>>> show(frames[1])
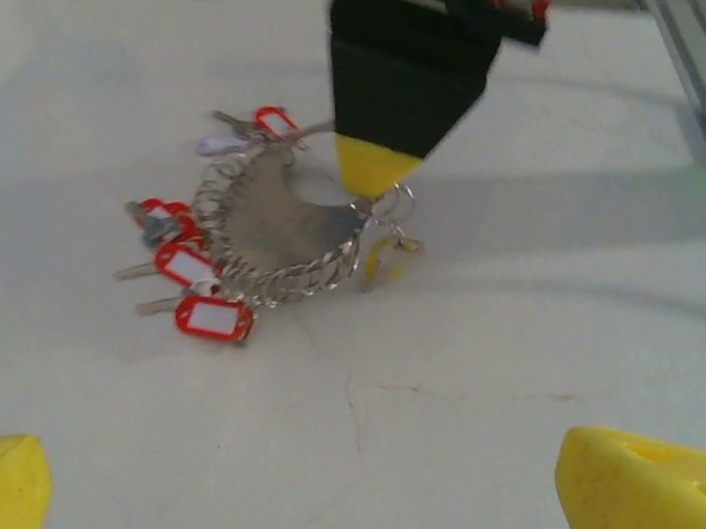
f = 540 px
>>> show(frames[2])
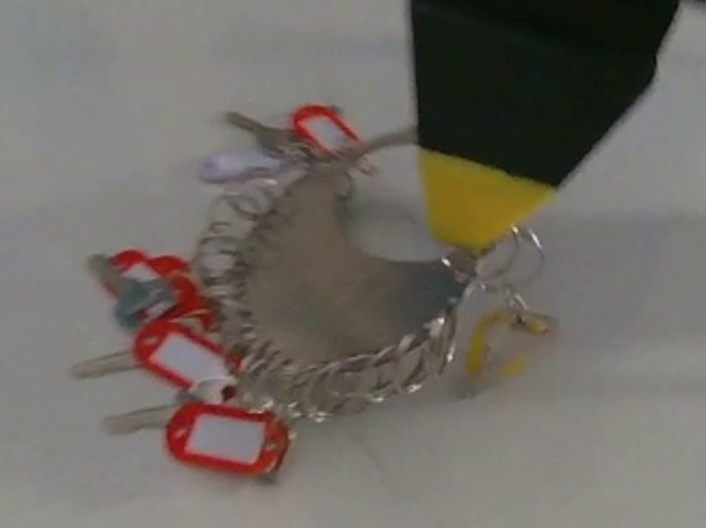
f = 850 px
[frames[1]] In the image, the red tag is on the left.
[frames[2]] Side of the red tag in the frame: left.
